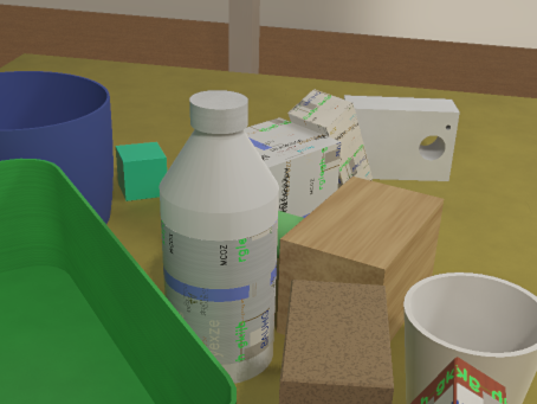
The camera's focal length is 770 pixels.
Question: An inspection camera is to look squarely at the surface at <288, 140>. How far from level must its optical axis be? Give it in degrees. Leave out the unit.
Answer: 90

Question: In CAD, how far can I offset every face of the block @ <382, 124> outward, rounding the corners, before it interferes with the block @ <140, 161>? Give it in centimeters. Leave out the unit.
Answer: 16.2

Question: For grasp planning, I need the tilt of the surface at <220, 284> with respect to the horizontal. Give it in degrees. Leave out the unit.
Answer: 90

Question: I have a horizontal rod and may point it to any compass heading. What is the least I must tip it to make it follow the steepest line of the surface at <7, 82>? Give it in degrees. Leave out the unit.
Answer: 90

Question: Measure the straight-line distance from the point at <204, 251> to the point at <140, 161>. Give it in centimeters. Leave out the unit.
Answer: 25.8

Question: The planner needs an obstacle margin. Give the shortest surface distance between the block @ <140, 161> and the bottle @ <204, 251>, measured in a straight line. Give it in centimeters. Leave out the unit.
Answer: 19.1

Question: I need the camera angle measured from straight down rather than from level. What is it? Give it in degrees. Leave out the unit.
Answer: 64

